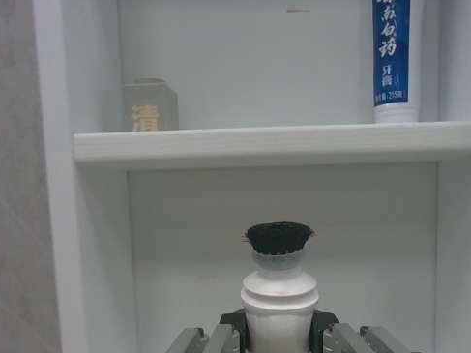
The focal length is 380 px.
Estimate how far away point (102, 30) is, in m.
0.282
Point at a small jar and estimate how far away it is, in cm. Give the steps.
Position in the image: (150, 103)
Endpoints: (125, 106), (177, 103)
Apparent size = √((177 - 125)² + (106 - 103)²) = 52 px
Physical size ≈ 3.9 cm
Distance = focal length · physical size / apparent size = 380 · 3.9 / 52 = 28.5 cm
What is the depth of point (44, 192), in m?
0.341
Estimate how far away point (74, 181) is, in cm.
24.0
